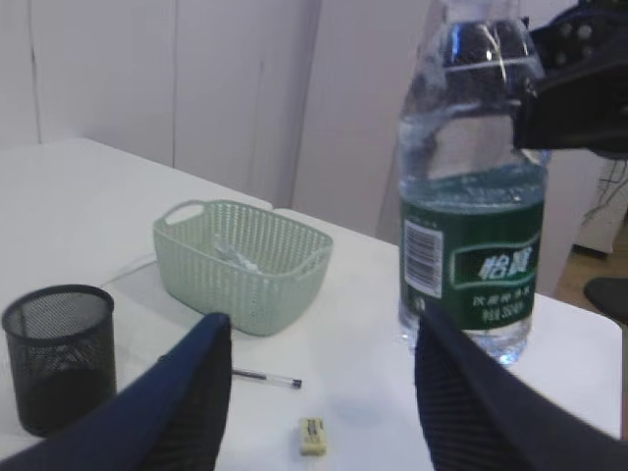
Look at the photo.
Input: distance from camera to point (582, 261) in feet? Just the number.
Output: 8.2
Input: distance from camera to point (188, 58) in feet? Just the number.
Output: 4.5
Input: distance from camera to point (202, 174) in feet? Just the number.
Output: 5.2
Input: distance from camera to point (357, 62) in feet? Just the number.
Output: 6.0
Input: distance from camera to point (608, 310) in feet? Just the number.
Output: 6.7
Input: distance from camera to point (22, 85) in feet? Just the number.
Output: 3.3
Input: Estimate depth: point (31, 136). I need it in feet. Just the number.
Output: 3.5
